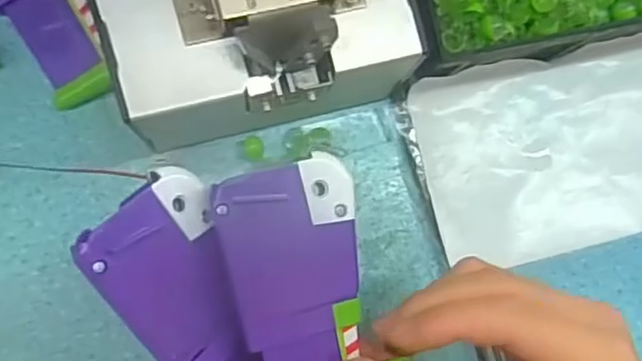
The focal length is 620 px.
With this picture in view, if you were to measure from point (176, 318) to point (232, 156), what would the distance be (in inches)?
4.86

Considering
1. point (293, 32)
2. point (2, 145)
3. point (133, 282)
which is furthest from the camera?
point (2, 145)

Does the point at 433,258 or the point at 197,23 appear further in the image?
the point at 433,258

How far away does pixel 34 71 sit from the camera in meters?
0.32

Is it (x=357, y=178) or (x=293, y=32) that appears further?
(x=357, y=178)

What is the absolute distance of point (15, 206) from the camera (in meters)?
0.32

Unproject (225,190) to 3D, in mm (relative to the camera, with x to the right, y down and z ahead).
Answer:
(-33, 4, 223)

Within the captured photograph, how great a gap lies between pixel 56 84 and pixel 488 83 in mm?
224

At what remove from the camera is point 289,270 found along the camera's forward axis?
0.743ft

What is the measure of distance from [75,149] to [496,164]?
22.0 centimetres

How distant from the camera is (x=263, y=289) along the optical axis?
8.82 inches

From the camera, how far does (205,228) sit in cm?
22.9

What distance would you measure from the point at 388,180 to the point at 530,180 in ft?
0.26

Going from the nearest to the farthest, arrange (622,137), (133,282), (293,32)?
1. (133,282)
2. (293,32)
3. (622,137)

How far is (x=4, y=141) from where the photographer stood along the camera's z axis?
315 mm

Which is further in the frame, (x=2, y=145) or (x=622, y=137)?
(x=622, y=137)

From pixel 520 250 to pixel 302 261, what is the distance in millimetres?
156

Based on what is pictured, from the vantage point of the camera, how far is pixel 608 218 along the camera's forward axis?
0.35 meters

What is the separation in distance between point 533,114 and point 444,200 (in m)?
0.07

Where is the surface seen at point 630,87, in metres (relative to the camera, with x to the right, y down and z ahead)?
(0.178, -0.052, 0.357)

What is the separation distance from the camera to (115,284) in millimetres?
208

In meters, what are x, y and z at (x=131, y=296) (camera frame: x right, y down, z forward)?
(-0.064, 0.040, 0.211)

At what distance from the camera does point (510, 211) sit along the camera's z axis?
0.34m
